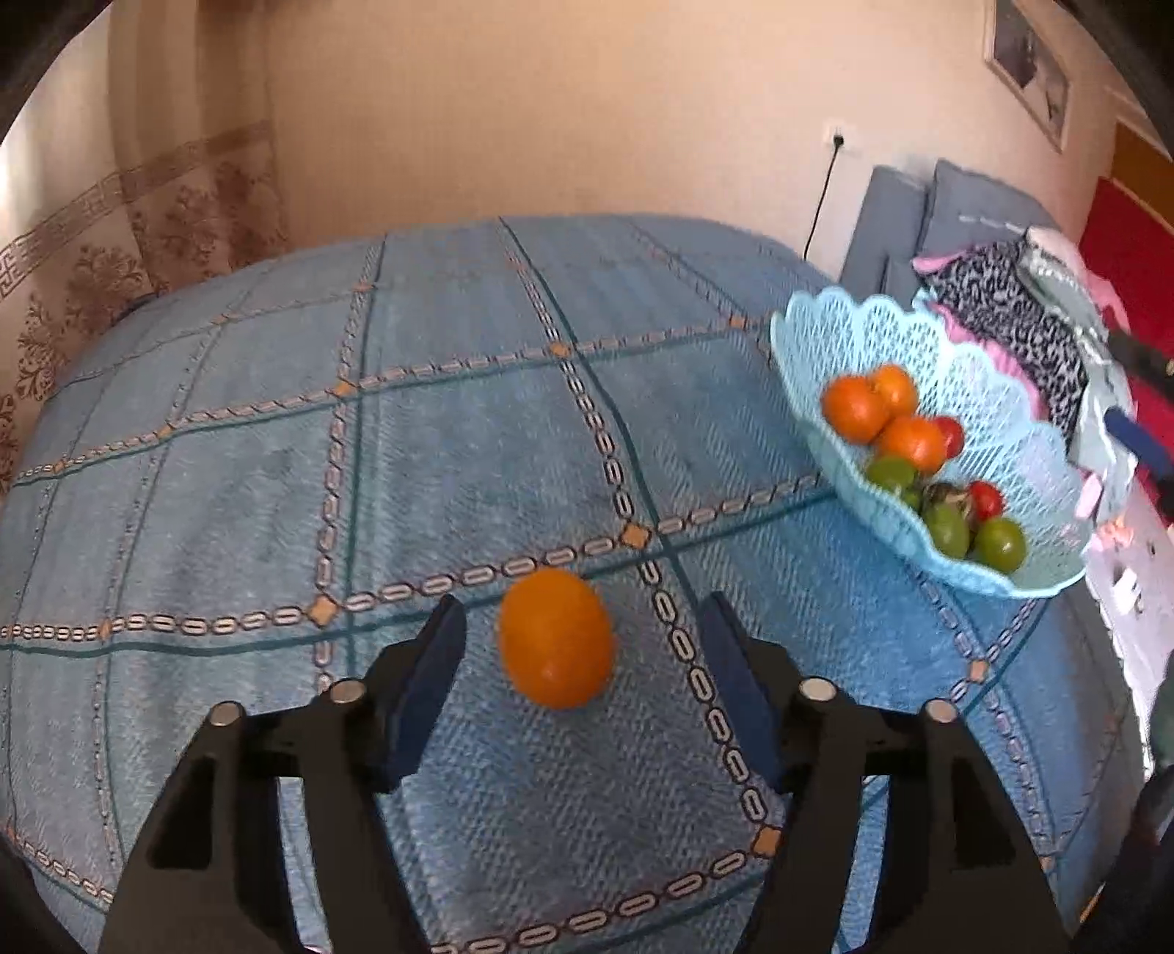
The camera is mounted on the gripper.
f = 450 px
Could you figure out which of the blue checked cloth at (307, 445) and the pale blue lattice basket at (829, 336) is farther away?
That would be the pale blue lattice basket.

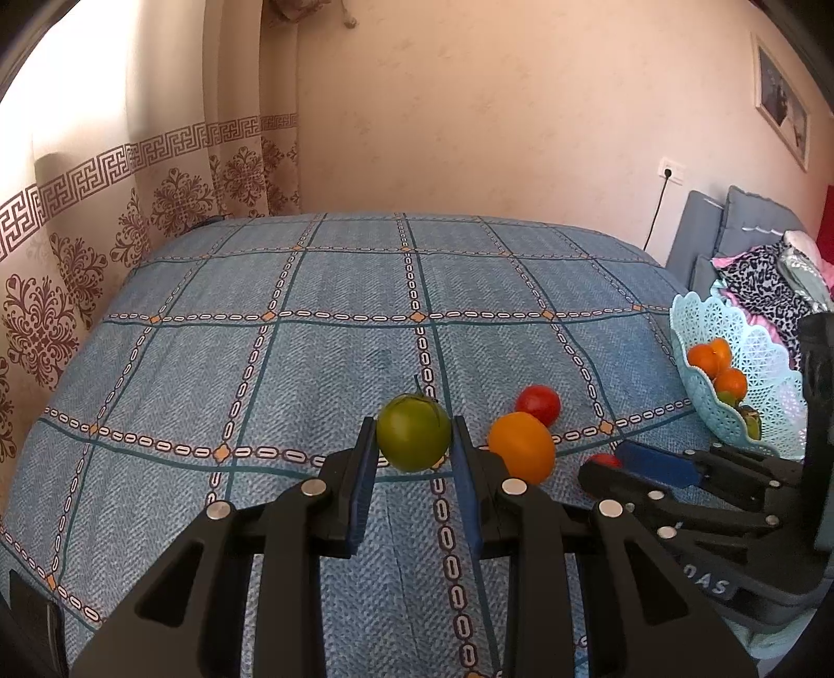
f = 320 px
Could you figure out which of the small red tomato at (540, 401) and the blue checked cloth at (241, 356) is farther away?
That would be the blue checked cloth.

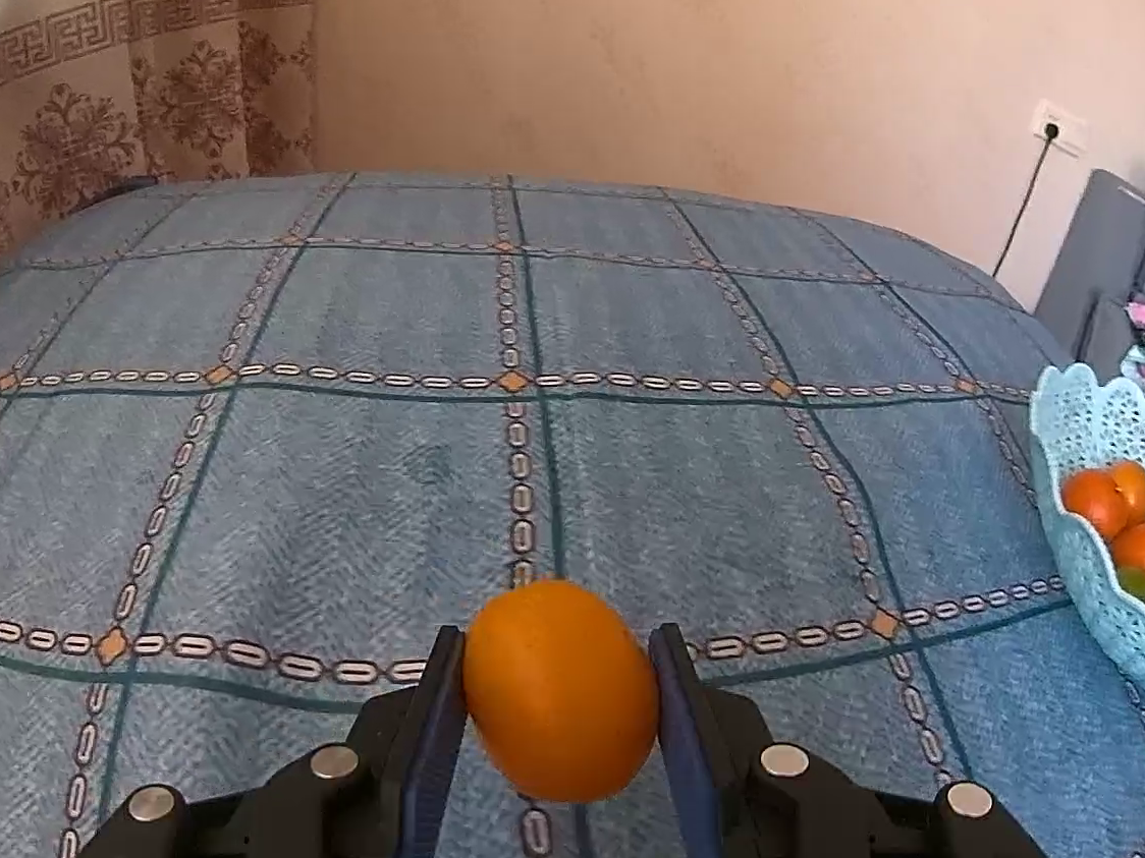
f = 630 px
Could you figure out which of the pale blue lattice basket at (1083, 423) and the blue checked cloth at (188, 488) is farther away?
That would be the pale blue lattice basket.

